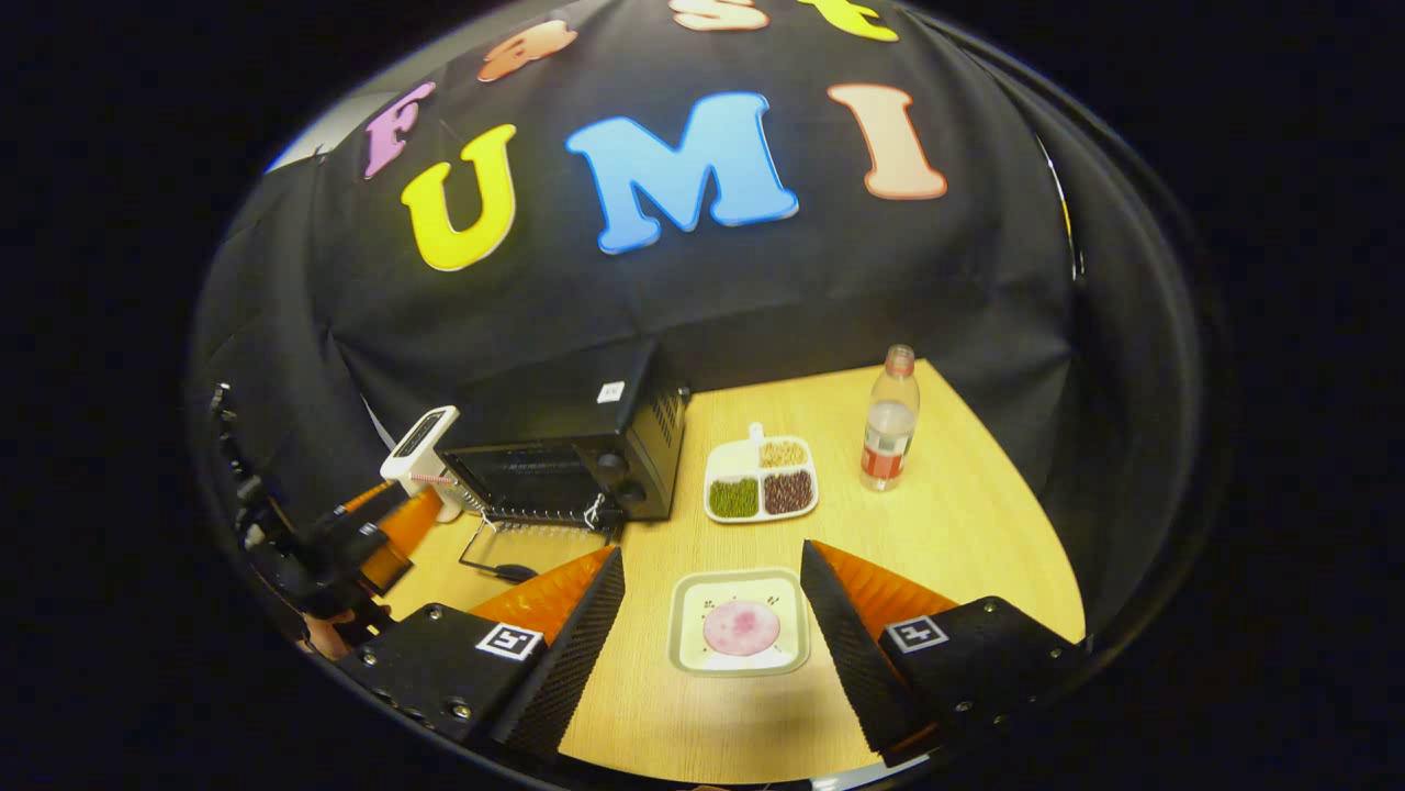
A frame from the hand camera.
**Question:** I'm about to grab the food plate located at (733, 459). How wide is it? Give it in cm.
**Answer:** 15.7 centimeters

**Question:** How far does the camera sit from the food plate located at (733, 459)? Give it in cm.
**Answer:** 51.8 centimeters

